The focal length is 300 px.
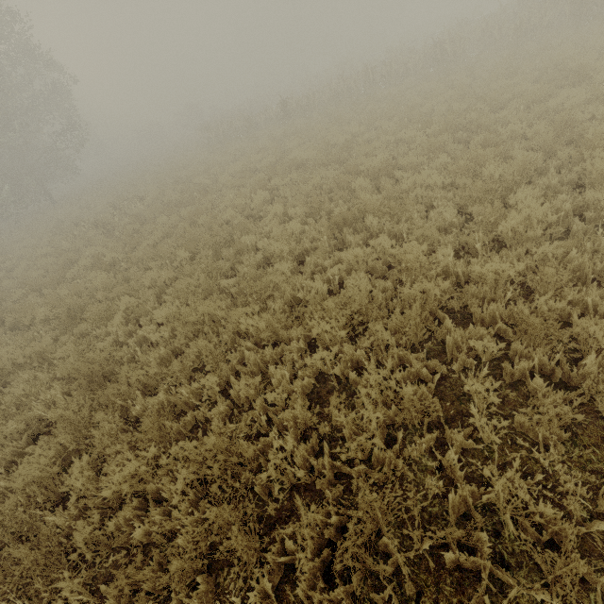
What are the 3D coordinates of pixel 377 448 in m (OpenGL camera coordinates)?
(0.75, -1.46, -3.01)

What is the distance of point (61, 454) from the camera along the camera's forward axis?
449 centimetres

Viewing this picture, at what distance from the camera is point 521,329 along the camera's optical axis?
3.45 metres

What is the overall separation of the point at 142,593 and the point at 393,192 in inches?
310

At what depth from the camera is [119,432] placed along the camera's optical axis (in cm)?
413

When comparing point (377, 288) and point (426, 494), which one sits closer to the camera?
point (426, 494)

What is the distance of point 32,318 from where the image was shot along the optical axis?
855 cm

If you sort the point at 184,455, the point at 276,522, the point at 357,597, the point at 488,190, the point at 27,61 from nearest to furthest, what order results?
1. the point at 357,597
2. the point at 276,522
3. the point at 184,455
4. the point at 488,190
5. the point at 27,61

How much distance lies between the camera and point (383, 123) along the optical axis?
1261cm

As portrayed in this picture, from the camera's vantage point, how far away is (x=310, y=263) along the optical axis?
20.3 ft

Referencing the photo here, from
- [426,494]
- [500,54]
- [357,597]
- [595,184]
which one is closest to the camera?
[357,597]

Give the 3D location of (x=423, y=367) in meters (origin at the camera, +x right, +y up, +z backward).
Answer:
(1.52, -0.82, -3.80)

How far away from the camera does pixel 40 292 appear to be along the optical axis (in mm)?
10297

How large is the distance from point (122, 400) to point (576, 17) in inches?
987

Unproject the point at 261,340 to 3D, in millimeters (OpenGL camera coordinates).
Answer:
(-667, -636, -5023)

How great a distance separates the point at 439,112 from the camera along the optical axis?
1112 centimetres

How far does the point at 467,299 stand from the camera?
4.35 meters

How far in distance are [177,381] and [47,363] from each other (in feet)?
12.2

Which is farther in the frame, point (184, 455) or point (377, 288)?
point (377, 288)

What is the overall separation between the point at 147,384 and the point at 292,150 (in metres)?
11.9

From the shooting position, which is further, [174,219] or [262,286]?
[174,219]
